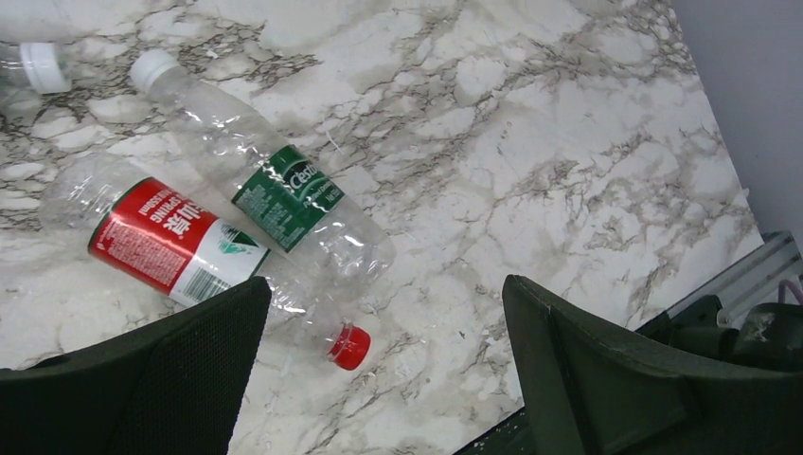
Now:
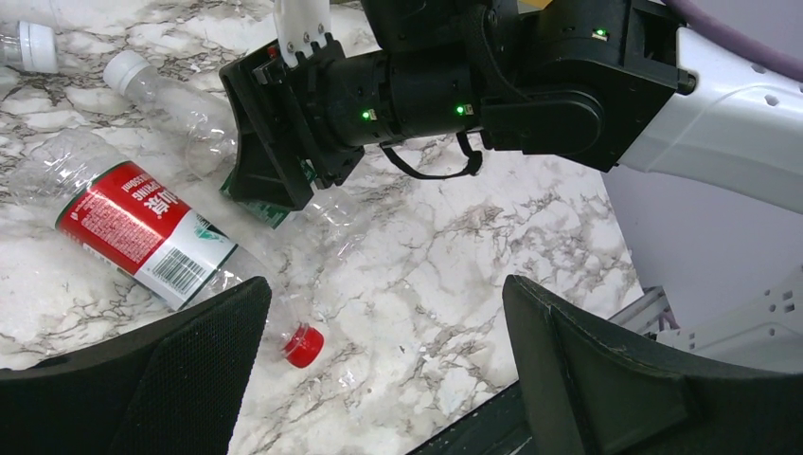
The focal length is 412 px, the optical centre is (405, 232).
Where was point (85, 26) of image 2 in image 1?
[95, 29]
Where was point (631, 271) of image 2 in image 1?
[746, 216]
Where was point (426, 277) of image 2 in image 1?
[486, 253]
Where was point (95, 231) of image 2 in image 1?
[122, 259]
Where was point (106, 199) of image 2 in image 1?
[126, 225]
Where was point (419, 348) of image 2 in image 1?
[481, 331]
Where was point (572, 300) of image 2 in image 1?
[666, 261]
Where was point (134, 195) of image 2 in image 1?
[153, 218]
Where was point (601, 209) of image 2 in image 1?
[708, 144]
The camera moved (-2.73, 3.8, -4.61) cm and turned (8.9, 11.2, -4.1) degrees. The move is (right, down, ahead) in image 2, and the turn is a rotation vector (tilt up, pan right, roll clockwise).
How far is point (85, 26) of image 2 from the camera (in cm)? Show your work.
In image 1: (95, 29)
Lens distortion: small
Corrected for the turn = (95, 29) rotated by (-8.9, -11.2, 4.1) degrees = (-7, 49)
Parallax in x = -7 - 85 = -92 px
Pixels from centre = -7 - 405 = -412 px
Depth = (focal length · move right - pixels from centre · move ahead) / parallax = (412 · (-2.73) - (-412) · (-4.61)) / (-92) = (-1124.76 - 1899.32) / (-92) = -3024.08 / (-92) = 32.9 cm
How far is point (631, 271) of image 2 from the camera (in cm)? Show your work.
In image 1: (746, 216)
Lens distortion: small
Corrected for the turn = (746, 216) rotated by (-8.9, -11.2, 4.1) degrees = (628, 297)
Parallax in y = 297 - 271 = 26 px
Pixels from centre = 297 - 232 = 65 px
Depth = (focal length · move down - pixels from centre · move ahead) / parallax = (412 · 3.8 - 65 · (-4.61)) / 26 = (1565.6 - (-299.65)) / 26 = 1865.25 / 26 = 71.7 cm
